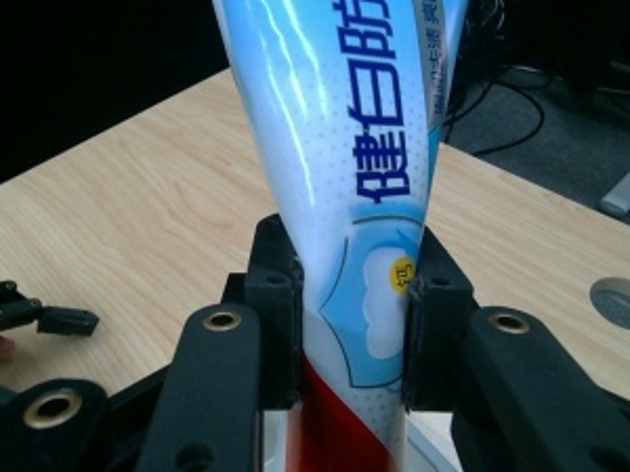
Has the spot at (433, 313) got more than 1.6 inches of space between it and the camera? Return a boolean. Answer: True
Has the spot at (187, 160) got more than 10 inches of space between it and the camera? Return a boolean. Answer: True
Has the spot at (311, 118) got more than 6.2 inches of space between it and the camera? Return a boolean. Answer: False
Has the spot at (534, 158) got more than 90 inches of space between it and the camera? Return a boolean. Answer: False
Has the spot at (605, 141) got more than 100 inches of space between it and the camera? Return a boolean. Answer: False
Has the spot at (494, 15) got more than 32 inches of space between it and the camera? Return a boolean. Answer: True
